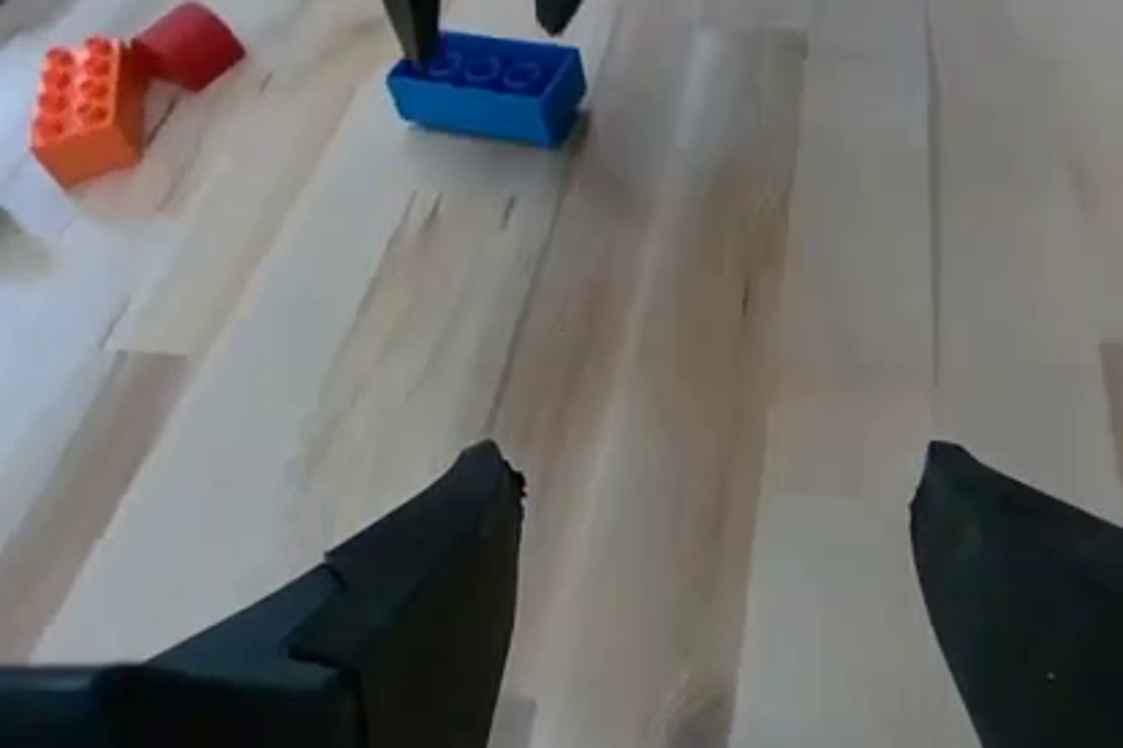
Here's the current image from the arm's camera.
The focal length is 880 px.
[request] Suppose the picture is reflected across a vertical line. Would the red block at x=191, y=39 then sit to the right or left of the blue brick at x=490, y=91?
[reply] right
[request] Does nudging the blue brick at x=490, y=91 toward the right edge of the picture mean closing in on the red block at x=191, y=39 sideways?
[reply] no
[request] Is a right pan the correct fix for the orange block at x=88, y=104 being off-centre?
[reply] no
